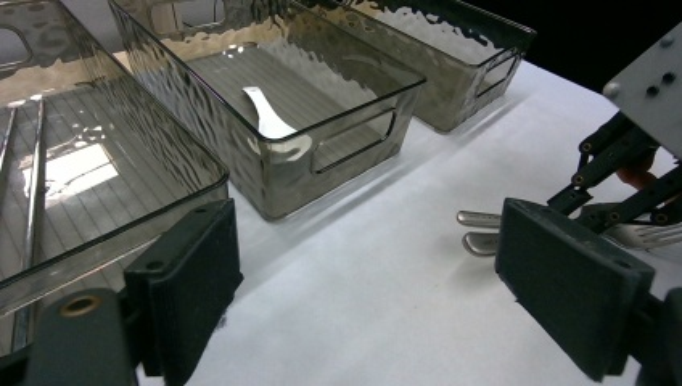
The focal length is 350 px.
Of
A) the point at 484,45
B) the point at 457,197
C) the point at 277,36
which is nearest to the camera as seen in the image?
the point at 457,197

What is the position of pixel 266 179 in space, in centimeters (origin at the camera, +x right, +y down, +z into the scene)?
(-4.8, -0.9, 22.3)

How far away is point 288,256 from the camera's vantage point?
0.237 m

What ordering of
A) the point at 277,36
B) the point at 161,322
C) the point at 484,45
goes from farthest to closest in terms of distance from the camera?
the point at 484,45 → the point at 277,36 → the point at 161,322

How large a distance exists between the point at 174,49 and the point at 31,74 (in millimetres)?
129

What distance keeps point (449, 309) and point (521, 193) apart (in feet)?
0.486

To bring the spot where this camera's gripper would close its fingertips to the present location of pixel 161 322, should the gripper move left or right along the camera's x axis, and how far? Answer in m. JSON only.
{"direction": "left", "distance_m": 0.042}

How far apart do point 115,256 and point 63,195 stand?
0.135 meters

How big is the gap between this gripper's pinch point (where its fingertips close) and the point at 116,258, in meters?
0.118

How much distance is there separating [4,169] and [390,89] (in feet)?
0.994

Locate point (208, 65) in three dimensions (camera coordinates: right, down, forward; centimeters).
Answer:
(-14.9, -14.4, 39.1)

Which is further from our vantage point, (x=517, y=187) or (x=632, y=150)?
(x=517, y=187)

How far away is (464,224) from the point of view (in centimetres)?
27.7

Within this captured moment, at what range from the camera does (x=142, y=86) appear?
21.7 cm

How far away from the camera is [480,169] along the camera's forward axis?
32.9cm

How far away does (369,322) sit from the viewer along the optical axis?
8.34 inches

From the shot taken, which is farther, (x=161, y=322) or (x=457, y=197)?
(x=457, y=197)

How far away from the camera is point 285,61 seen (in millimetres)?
409

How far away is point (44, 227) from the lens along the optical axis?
224 millimetres

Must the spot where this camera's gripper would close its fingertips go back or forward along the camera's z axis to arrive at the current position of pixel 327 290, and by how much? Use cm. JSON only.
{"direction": "forward", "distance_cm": 10.9}

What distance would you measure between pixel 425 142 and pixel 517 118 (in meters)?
0.137

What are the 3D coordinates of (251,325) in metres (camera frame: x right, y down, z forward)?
(-0.052, 0.077, 0.201)

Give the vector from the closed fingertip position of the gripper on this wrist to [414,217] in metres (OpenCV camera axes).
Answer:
(0.048, 0.012, 0.162)

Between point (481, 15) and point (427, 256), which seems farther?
point (481, 15)

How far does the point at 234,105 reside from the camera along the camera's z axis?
34.3 centimetres

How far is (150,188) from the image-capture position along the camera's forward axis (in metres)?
0.257

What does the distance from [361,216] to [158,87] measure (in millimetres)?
219
